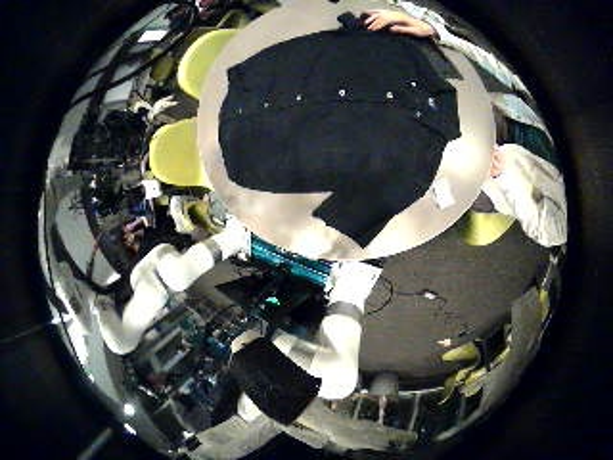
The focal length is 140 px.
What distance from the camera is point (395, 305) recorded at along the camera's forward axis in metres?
1.100

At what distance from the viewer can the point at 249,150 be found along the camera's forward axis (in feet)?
1.131

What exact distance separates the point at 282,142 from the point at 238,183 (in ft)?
0.587

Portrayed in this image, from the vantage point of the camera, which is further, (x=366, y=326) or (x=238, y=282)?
(x=366, y=326)

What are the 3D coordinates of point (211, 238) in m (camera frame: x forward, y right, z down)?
(0.453, -0.313, 0.043)

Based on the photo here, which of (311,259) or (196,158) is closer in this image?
(311,259)

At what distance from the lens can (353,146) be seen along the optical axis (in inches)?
10.00

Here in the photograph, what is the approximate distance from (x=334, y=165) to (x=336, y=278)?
324mm

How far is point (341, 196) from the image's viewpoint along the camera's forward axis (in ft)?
0.966

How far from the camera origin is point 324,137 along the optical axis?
10.56 inches

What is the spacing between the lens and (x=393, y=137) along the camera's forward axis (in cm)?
21.5

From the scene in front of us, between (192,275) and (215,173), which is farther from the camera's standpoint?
(215,173)

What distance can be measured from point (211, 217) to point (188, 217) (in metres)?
0.301

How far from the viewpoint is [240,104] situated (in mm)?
306

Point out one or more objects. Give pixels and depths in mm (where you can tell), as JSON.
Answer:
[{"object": "dark buttoned shirt", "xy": [336, 115], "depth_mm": 243}, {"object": "round pale table", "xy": [451, 183]}]

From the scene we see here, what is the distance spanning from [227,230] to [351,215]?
1.518ft

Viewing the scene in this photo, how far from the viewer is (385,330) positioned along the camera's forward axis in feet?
4.032

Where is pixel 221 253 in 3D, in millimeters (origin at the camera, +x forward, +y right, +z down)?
(448, -273, 94)
